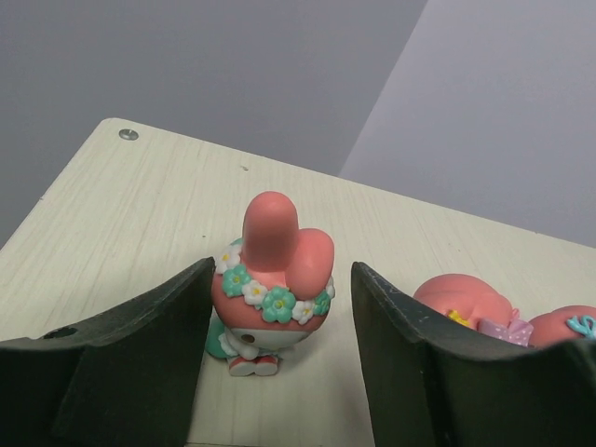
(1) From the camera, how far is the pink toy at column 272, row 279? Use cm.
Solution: 11.6
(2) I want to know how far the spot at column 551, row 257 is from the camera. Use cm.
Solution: 32.0
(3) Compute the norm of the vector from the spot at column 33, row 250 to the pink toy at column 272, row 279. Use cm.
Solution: 11.0
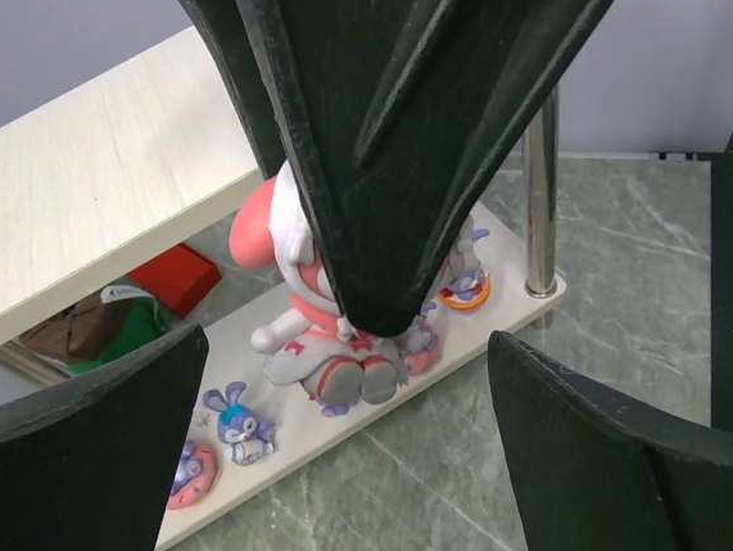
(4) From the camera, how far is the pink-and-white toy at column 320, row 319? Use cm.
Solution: 11.1
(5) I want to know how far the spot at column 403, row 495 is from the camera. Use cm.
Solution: 46.8
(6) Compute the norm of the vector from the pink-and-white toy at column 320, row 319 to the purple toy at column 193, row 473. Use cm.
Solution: 39.4
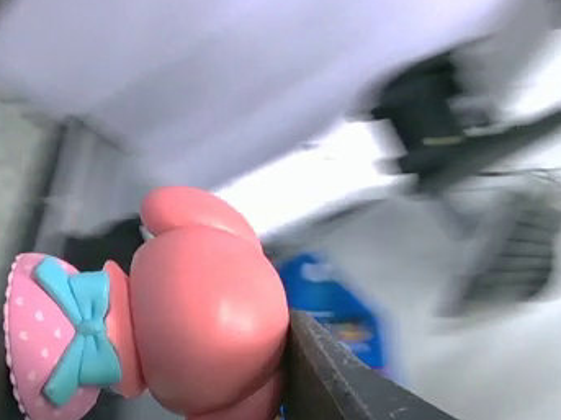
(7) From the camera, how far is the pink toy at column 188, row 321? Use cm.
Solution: 12.0
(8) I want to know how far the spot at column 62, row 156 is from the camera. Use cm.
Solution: 72.2
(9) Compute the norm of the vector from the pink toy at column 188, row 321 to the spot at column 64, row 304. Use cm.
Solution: 2.4
